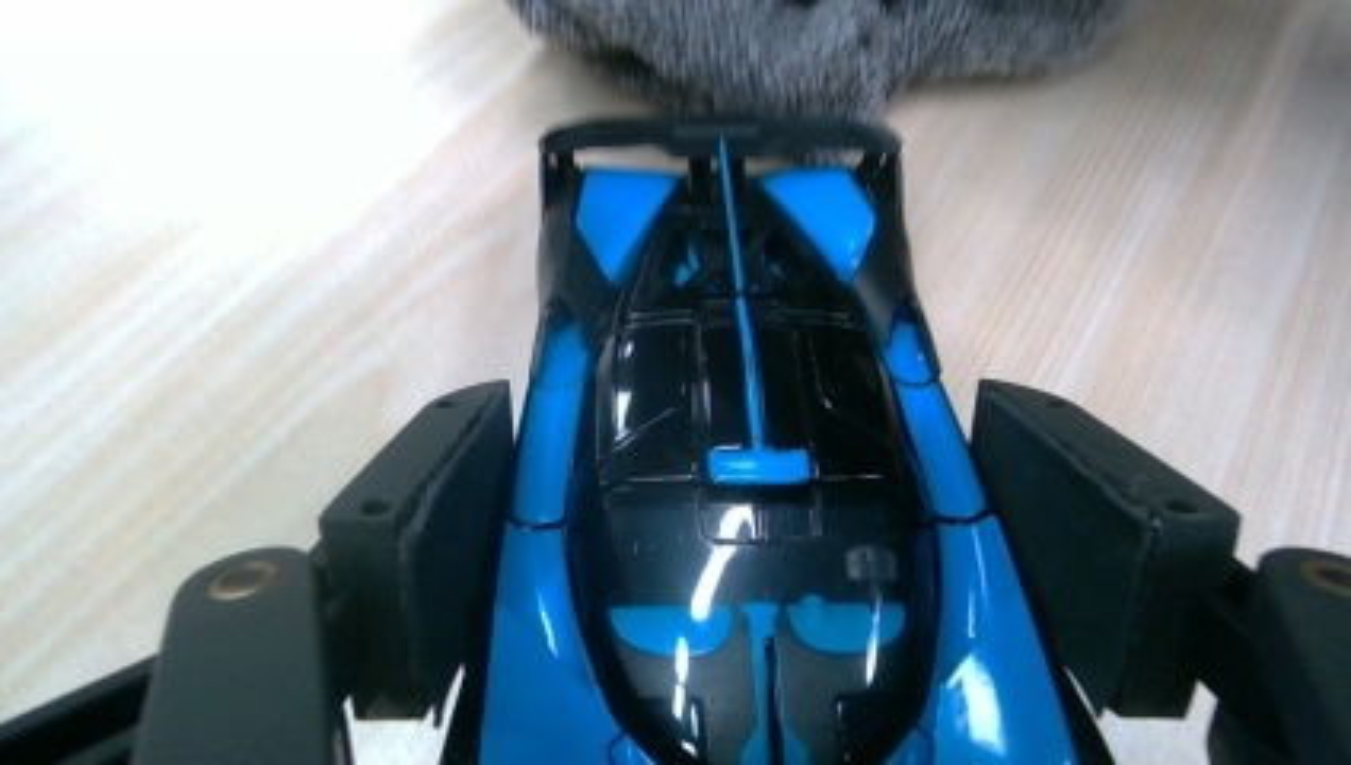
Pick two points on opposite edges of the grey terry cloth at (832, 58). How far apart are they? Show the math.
Physical span ≈ 12.8 cm
Edges: (584, 58), (1078, 58)
Apparent span = 1078 - 584 = 494 px
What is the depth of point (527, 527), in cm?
8.2
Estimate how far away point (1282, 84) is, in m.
0.188
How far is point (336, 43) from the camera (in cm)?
18.2
